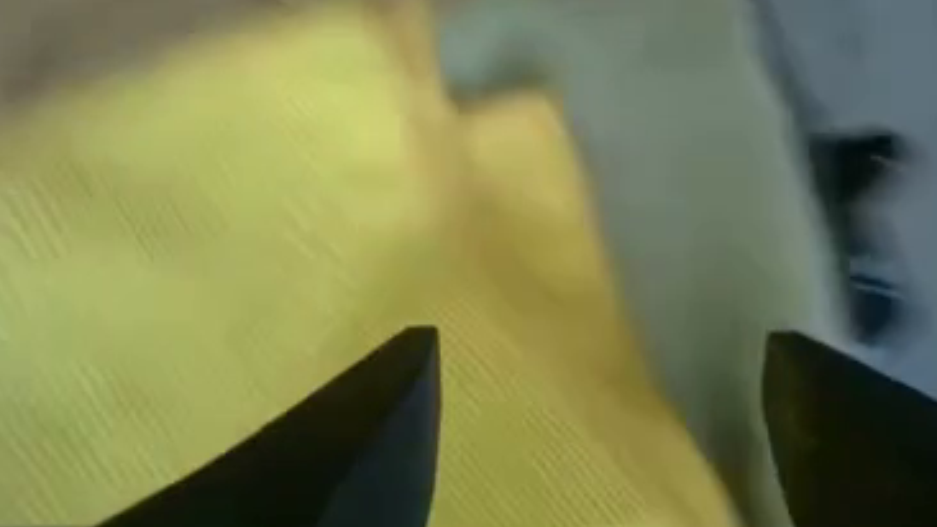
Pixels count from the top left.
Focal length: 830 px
Tell me the sideways offset of the bright yellow towel seen at (165, 275) relative to the end effector.
80mm left.
if the hand moves 80mm straight ahead, does it still fall short of the bright yellow towel seen at (165, 275)
No.
